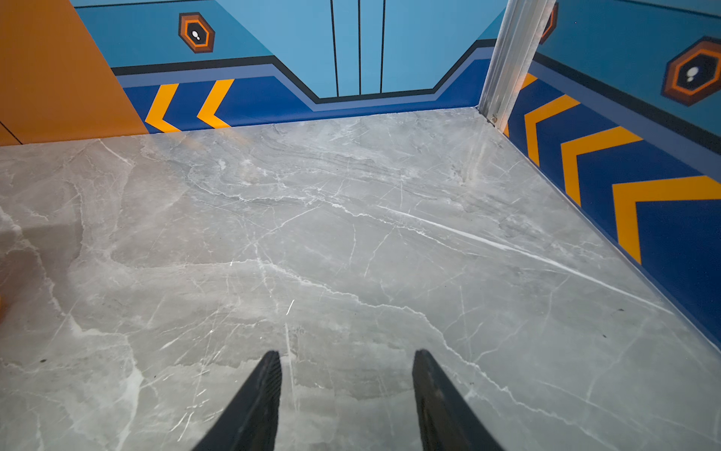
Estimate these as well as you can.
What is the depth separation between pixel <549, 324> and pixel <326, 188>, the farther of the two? 11 cm
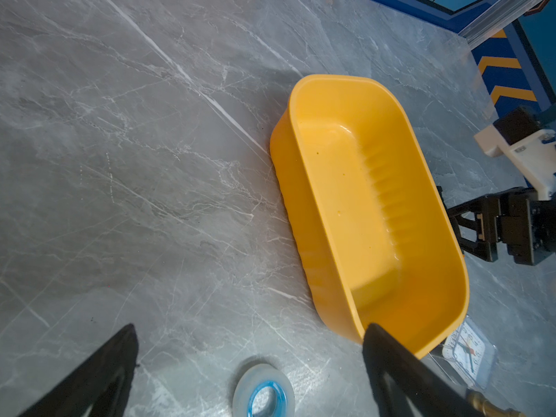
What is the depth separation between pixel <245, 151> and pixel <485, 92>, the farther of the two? 37 cm
